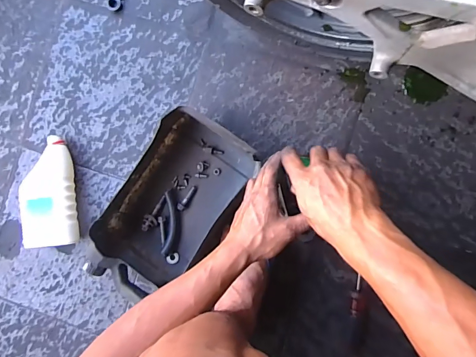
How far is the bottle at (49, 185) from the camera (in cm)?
68.1
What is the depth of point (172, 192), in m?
0.593
